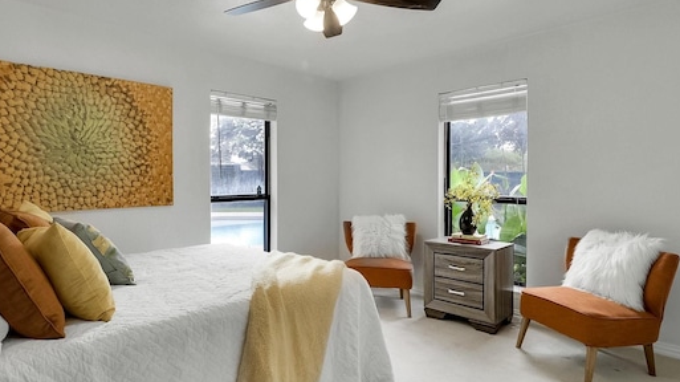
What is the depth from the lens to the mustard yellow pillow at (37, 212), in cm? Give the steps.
Edge pixels: (19, 205), (53, 219)
True size across the view ≈ 21.6 cm
Size in pixels = sqrt((53 - 19)^2 + (219 - 205)^2) = 37 px
Focal length ≈ 440 px
Depth = focal length * true size / size in pixels = 440 * 21.6 / 37 = 256.9 cm
